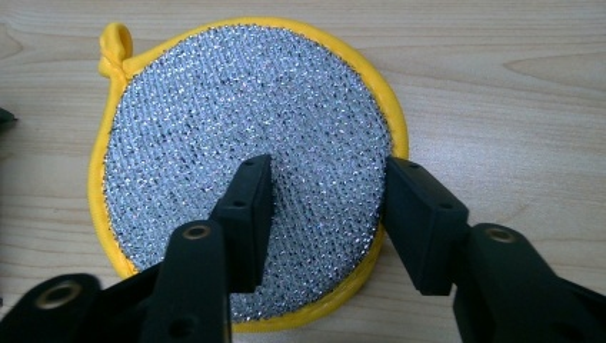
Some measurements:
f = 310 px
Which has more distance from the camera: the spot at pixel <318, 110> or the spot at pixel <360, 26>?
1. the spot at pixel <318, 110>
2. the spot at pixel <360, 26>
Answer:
2
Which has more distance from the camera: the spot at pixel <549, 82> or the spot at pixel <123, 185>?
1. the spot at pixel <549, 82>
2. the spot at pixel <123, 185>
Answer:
1
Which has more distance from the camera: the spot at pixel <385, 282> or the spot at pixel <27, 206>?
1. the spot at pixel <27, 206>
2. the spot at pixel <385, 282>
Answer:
1
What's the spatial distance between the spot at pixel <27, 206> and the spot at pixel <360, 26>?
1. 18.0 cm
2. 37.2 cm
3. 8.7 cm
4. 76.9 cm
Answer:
1
